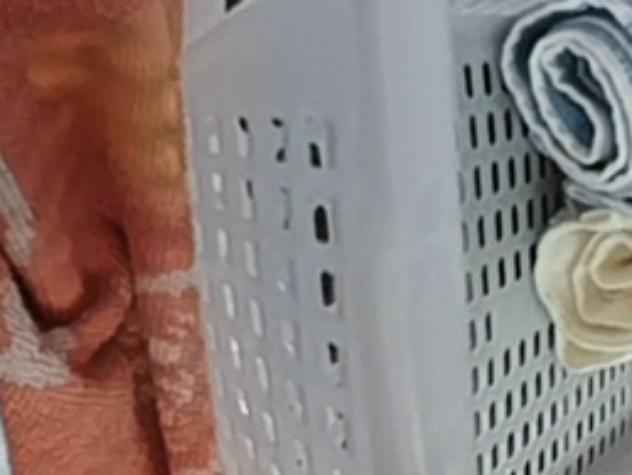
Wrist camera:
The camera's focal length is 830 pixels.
Q: How far back from the lens is point (x=220, y=121)? Report lengths in centimeters. Digits only.
A: 14.9
Q: Report the point-to-point distance between point (x=254, y=119) and point (x=234, y=23). Report lengths in centimeters. Digits only.
A: 1.7
Q: What depth would a depth sensor at the camera report for point (x=254, y=119)? Report lengths in centimeters. Digits only.
A: 13.6
Q: how far away is point (x=234, y=23) from the camera in this shot
Report lengths in centimeters. Digits only.
A: 13.7
Q: I need to know: is point (x=579, y=340) over 60 cm from the camera? (yes/no)
A: No
Q: how far between point (x=220, y=121) and point (x=606, y=345)
Report lengths in centimeters. Digits only.
A: 18.0
Q: How much further from the camera does point (x=606, y=345) appear to be than point (x=244, y=97)? Report lengths in centimeters. Digits only.
A: 13.5
